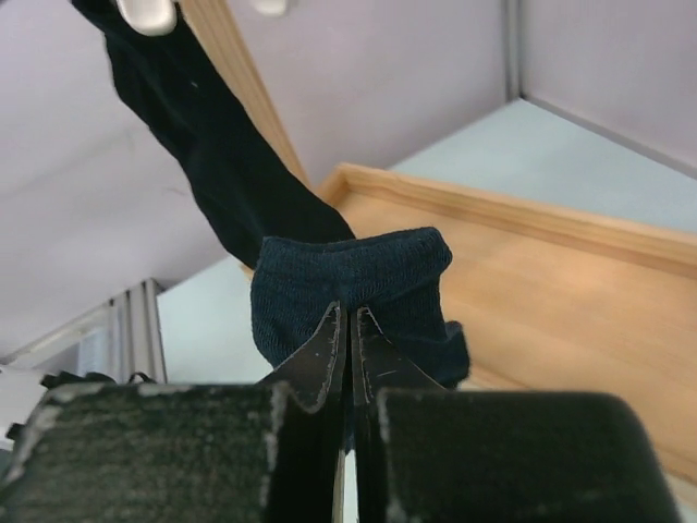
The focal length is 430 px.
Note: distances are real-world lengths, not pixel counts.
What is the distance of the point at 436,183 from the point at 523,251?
0.149m

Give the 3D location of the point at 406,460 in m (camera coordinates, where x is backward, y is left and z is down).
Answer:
(-0.032, -0.004, 0.015)

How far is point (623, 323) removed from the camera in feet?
1.403

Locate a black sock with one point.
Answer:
(186, 120)

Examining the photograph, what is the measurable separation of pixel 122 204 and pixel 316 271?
1.923 ft

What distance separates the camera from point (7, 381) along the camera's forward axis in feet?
1.252

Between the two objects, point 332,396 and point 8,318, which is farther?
point 8,318

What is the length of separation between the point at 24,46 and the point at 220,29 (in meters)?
0.234

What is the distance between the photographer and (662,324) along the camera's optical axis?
1.363 feet

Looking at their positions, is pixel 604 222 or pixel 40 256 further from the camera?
pixel 40 256

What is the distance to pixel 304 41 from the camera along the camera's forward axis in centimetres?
59.3

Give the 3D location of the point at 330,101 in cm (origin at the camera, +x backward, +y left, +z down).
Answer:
(-66.1, 3.6, -25.2)

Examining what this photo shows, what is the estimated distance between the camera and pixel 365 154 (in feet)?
2.432

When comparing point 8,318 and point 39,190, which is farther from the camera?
point 8,318

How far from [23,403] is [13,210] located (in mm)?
315

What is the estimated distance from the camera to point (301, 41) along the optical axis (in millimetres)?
591

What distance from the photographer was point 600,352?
414mm

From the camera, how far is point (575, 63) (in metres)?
0.635
